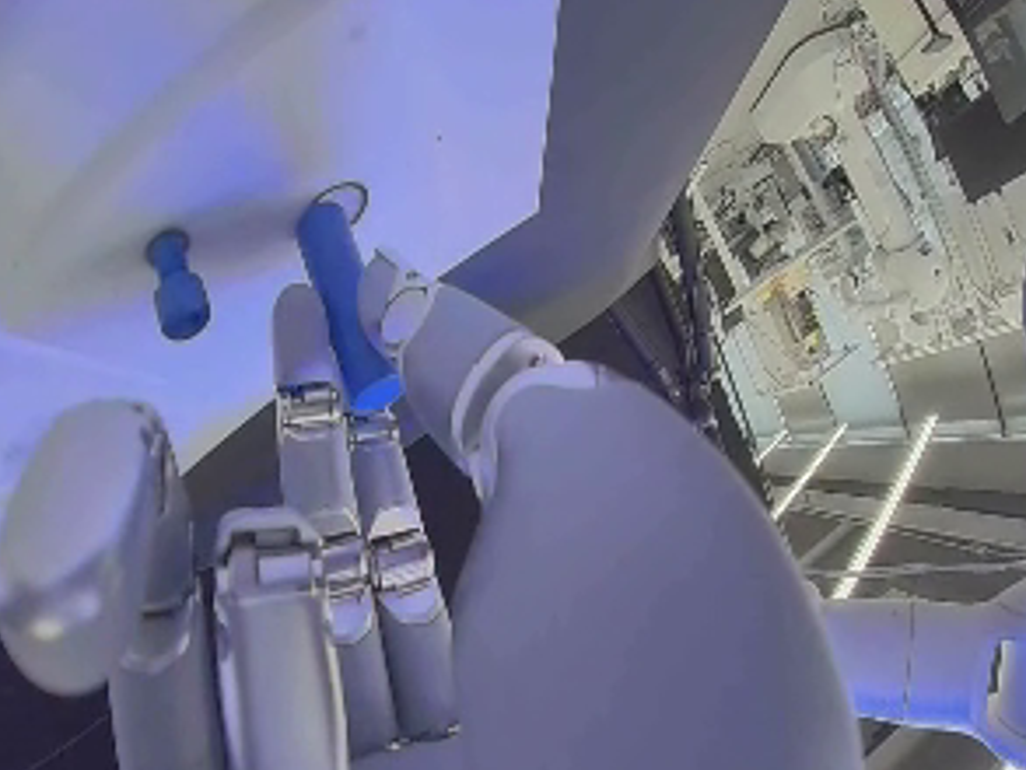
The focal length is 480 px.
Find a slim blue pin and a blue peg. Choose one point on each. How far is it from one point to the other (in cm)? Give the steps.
Slim blue pin: at (341, 302), depth ≈ 12.6 cm
Blue peg: at (176, 281), depth ≈ 9.7 cm
Gap across the image ≈ 3.4 cm
Depth gap = 12.6 - 9.7 = 2.9 cm
Total distance = sqrt(gap across the image^2 + depth gap^2) = sqrt(3.4^2 + 2.9^2) = 4.5 cm
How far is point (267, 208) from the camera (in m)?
0.12
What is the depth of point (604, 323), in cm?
69.3
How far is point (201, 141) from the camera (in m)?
0.09
